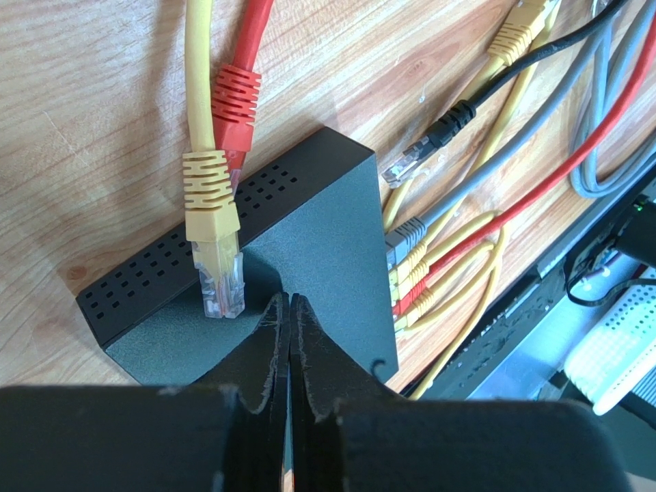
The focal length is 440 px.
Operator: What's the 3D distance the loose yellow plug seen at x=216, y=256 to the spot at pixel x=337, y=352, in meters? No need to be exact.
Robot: As the crow flies, the loose yellow plug seen at x=216, y=256 to the spot at pixel x=337, y=352 is 0.04 m.
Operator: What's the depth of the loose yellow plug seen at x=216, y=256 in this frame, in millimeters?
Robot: The range from the camera to the loose yellow plug seen at x=216, y=256 is 113 mm.
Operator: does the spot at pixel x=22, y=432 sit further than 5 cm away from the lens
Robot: No.
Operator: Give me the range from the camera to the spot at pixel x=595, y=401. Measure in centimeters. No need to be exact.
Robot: The camera sees the spot at pixel x=595, y=401 at a depth of 83 cm.
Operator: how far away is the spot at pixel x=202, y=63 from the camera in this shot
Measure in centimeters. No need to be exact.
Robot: From the lens, the spot at pixel x=202, y=63 is about 10 cm away.
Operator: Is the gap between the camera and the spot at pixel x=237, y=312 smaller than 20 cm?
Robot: Yes.
